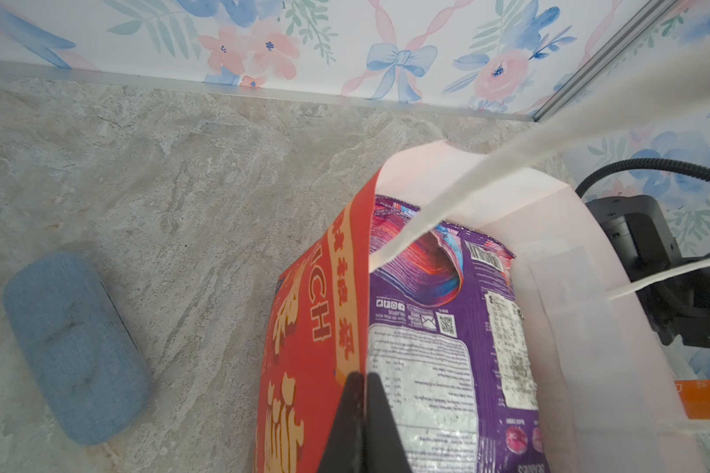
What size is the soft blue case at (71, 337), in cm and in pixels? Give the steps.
Real size ~ 15.9 cm
Opposite edges: (32, 263), (122, 430)
Size in the image = sqrt((122 - 32)**2 + (430 - 263)**2) = 190 px
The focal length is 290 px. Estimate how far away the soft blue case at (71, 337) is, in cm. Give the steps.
Depth = focal length * real size / size in the image = 290 * 15.9 / 190 = 24.3 cm
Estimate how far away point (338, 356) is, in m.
0.101
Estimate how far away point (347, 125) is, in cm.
52.2
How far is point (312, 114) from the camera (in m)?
0.501
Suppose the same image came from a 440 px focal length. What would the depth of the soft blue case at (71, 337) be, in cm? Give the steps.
Depth = focal length * real size / size in the image = 440 * 15.9 / 190 = 36.8 cm
